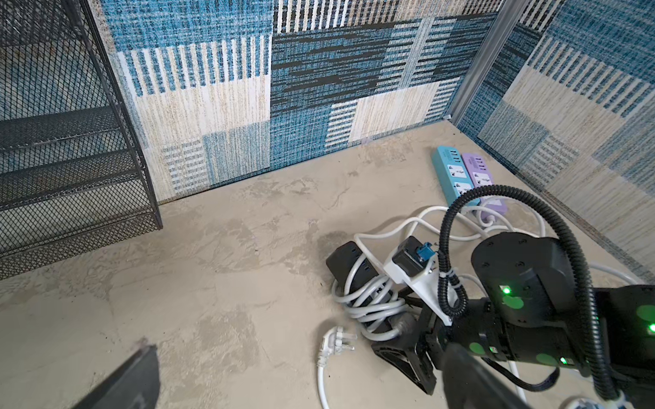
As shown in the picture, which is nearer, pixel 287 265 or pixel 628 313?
pixel 628 313

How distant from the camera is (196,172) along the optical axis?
1.622ft

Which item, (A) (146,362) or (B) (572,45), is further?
(B) (572,45)

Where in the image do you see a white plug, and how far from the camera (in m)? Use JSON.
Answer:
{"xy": [336, 339], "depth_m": 0.405}

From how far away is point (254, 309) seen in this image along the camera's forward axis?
417 mm

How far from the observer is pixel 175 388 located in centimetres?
34.4

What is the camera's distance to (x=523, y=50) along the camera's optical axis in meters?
0.665

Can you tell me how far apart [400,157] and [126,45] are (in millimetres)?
556

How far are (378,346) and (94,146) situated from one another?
0.451m

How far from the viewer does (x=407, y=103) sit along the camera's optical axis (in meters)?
0.711

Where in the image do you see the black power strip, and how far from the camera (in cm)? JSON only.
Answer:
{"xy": [343, 258], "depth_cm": 42.4}

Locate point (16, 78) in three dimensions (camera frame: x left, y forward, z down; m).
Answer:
(0.326, 0.270, -0.124)

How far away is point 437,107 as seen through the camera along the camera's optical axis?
2.604 ft

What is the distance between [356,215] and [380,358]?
231 mm

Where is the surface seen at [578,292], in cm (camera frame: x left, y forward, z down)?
(-19.7, 24.9, 6.4)

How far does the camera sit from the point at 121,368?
0.250ft

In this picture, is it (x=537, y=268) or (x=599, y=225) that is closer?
(x=537, y=268)

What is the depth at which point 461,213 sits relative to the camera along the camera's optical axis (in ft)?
1.997

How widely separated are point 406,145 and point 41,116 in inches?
26.40
